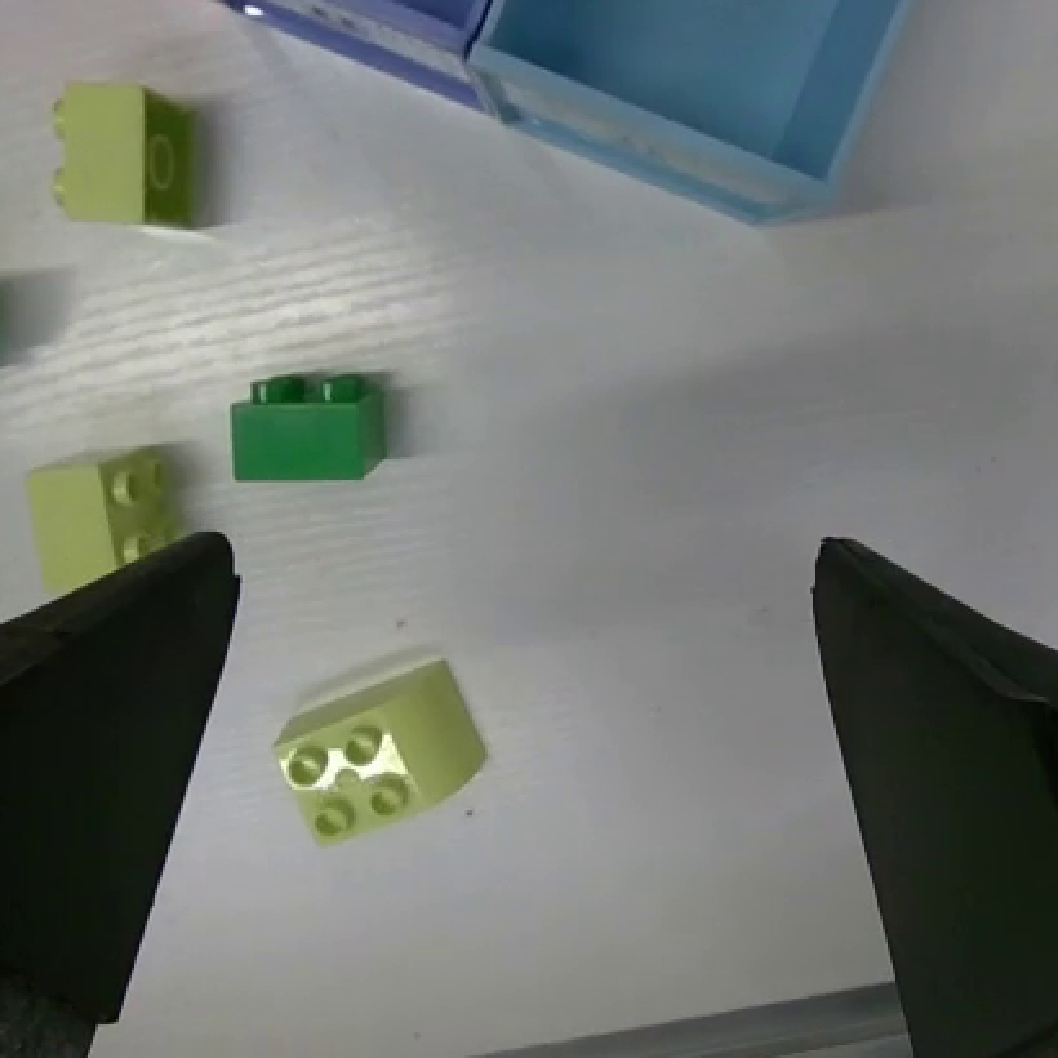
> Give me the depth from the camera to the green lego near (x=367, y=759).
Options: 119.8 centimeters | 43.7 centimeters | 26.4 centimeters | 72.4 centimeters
26.4 centimeters
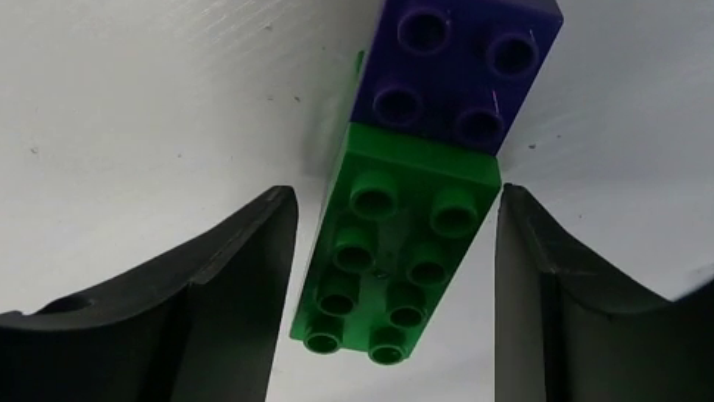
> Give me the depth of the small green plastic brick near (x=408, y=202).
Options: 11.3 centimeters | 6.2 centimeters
11.3 centimeters
